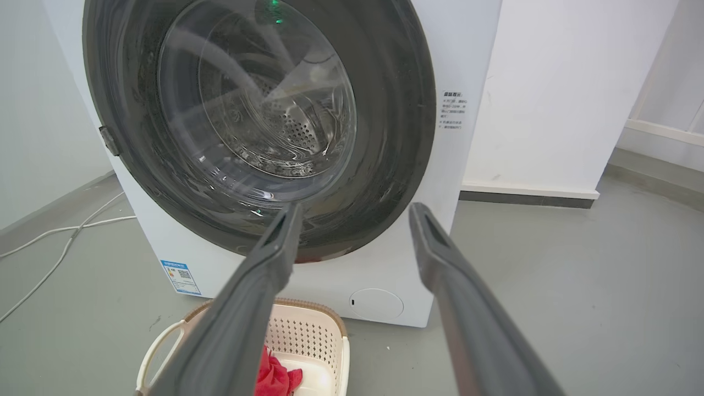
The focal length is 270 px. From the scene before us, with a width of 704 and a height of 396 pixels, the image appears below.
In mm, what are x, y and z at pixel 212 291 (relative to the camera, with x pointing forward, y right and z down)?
(656, -332, 234)

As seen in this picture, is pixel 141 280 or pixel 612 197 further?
pixel 612 197

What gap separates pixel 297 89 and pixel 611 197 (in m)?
1.343

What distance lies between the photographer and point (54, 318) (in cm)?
66.8

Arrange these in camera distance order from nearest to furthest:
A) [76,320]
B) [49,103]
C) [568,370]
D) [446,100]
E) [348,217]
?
[446,100]
[348,217]
[568,370]
[76,320]
[49,103]

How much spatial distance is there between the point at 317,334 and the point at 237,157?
0.378 meters

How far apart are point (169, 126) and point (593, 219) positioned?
130.6 cm

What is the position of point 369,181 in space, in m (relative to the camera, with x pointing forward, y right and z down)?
(0.395, 0.029, -0.019)

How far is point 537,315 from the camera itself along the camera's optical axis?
0.649m

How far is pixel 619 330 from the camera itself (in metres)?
0.604

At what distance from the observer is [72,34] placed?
38.1 centimetres

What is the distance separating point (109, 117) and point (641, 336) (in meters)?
1.154

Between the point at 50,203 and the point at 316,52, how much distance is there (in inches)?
53.56

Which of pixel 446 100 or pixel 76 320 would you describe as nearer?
pixel 446 100

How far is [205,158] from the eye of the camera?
479 millimetres

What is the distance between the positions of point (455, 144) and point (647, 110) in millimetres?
1391

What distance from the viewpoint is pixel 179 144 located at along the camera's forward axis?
0.455m

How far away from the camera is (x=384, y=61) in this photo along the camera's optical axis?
0.305 metres

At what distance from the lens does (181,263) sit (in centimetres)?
62.9

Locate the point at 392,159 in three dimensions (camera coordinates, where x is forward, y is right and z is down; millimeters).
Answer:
(364, 57, -47)

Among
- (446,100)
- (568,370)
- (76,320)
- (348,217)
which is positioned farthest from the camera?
(76,320)

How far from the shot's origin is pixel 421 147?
0.338 m

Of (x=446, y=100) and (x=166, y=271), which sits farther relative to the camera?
(x=166, y=271)
